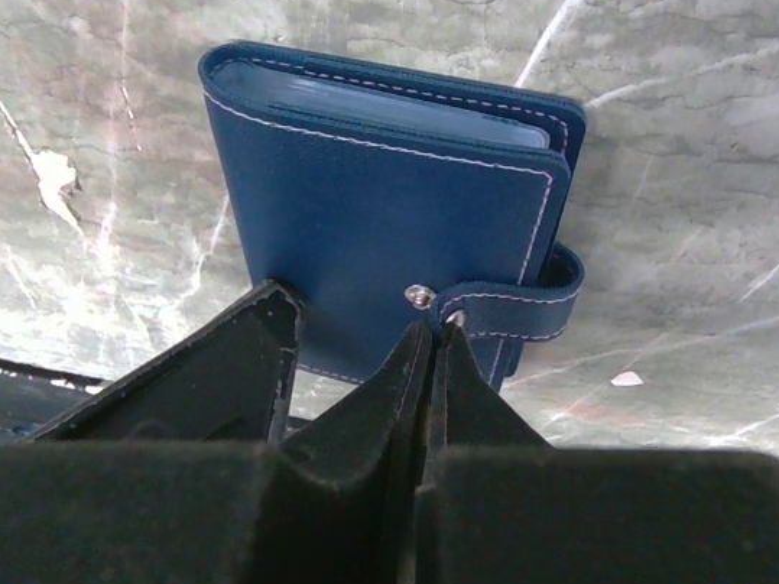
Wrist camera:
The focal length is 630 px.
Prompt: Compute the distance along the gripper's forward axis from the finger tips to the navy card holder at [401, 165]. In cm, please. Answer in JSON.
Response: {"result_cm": 1.0}

